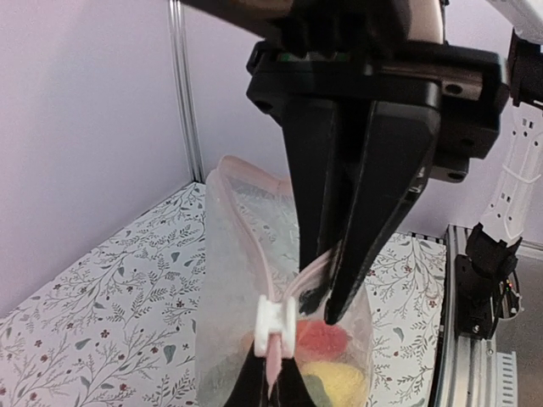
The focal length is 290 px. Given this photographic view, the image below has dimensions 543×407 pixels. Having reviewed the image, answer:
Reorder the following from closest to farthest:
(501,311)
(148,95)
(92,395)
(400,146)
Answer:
(400,146)
(92,395)
(501,311)
(148,95)

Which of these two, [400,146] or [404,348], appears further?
[404,348]

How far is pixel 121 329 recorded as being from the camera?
0.401 meters

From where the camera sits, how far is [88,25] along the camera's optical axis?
46.1 centimetres

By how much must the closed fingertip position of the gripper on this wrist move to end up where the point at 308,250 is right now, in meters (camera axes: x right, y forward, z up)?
(0.013, 0.005, 0.034)

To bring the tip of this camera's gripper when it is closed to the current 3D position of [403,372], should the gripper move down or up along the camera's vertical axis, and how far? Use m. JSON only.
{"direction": "down", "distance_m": 0.185}

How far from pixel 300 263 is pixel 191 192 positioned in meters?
0.731

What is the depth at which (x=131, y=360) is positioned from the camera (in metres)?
0.353

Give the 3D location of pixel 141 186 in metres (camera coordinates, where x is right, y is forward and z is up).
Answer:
(-0.337, 0.714, 0.033)

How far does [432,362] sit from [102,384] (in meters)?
0.476

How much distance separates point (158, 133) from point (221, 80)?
0.722 feet

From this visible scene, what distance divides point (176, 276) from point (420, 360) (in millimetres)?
439

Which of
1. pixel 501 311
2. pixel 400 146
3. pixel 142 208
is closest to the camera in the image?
pixel 400 146

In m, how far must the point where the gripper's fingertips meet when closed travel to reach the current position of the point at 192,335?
0.363

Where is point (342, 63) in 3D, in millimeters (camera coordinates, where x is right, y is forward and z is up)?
(25, 89, 46)

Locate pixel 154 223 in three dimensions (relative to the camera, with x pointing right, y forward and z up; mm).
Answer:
(-279, 669, -58)

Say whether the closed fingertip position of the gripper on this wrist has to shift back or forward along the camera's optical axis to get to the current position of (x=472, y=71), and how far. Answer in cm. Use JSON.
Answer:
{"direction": "back", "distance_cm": 2.0}

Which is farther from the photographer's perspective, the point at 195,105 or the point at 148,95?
the point at 195,105

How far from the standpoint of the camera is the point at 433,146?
3.13 inches

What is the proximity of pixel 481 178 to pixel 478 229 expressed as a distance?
0.767 ft

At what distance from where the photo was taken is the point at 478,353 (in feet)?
1.031

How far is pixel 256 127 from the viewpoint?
0.725 metres

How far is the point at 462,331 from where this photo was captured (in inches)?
13.62

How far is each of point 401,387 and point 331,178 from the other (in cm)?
36.3

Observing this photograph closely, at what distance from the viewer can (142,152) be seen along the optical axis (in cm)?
69.4

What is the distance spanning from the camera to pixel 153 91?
2.231 feet

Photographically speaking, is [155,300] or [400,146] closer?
[400,146]
